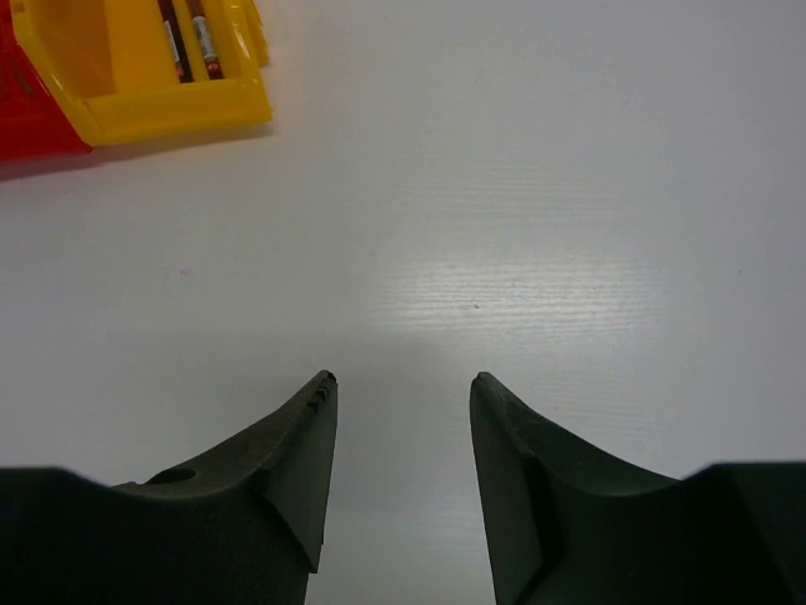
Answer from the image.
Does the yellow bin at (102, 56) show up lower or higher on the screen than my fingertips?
higher
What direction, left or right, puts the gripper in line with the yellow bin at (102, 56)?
left
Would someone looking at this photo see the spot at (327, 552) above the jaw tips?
no
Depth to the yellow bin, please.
approximately 0.319m
